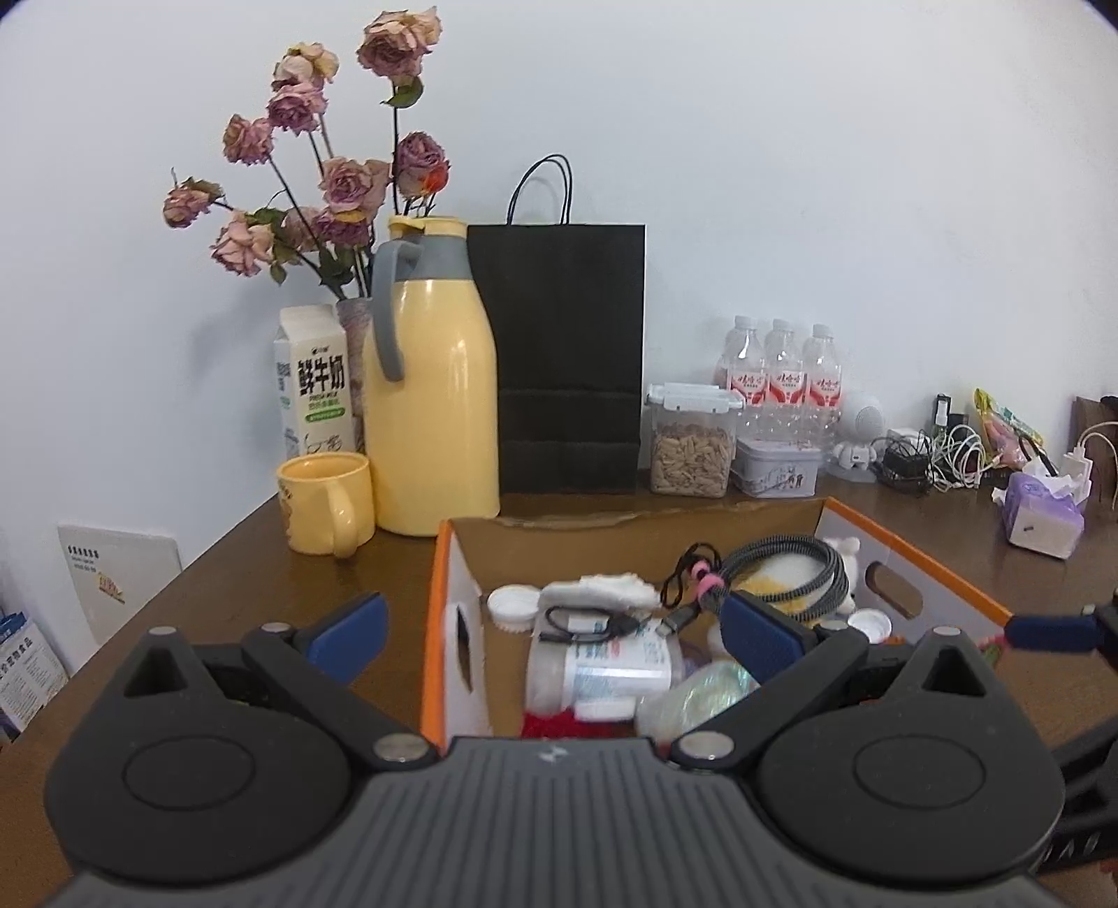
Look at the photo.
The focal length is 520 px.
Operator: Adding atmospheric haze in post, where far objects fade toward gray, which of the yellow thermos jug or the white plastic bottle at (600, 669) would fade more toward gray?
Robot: The yellow thermos jug
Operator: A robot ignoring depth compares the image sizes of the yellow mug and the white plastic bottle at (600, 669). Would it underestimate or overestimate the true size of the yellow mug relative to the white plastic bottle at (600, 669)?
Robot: Underestimate
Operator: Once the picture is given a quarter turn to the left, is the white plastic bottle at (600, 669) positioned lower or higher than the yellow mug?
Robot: Higher
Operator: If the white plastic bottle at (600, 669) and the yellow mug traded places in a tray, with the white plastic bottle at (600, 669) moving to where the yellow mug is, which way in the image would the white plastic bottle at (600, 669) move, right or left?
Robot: Left
